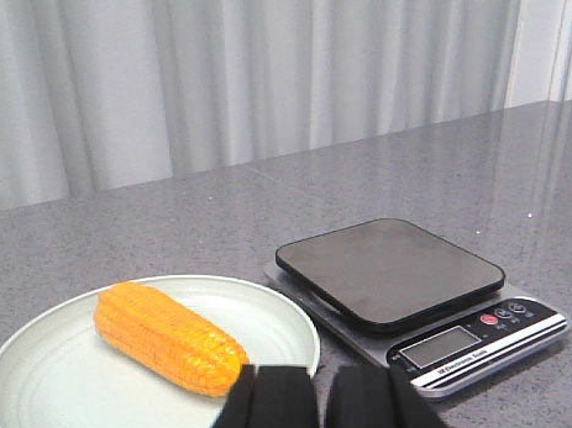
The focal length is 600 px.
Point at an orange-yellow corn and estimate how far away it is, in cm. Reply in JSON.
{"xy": [141, 321], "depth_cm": 38.5}
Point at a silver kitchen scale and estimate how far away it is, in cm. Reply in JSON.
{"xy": [424, 307], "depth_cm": 42.2}
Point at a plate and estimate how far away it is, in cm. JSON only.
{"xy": [69, 401], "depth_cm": 37.0}
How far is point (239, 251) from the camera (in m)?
0.573
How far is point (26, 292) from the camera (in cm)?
50.2
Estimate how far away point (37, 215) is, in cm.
65.2
